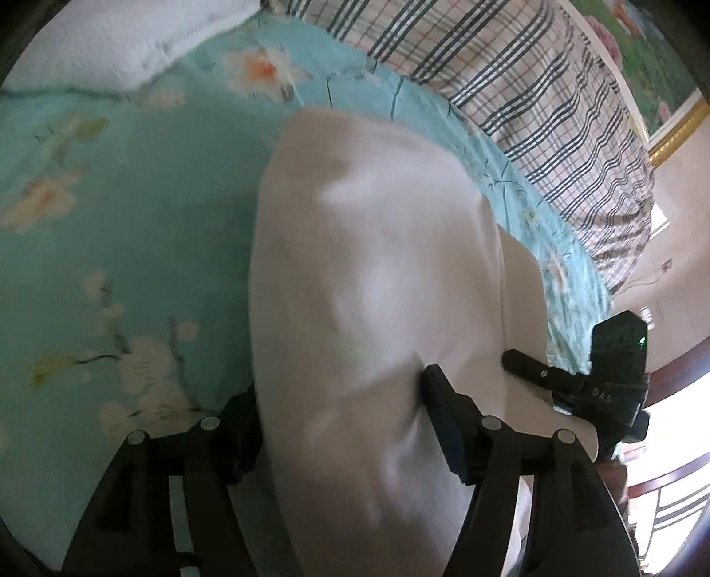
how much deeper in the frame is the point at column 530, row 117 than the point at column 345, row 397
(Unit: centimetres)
23.0 cm
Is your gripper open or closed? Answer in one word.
Open
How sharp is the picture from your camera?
It is somewhat soft and blurry, with little fine detail in the fabrics.
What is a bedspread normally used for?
Covering a bed
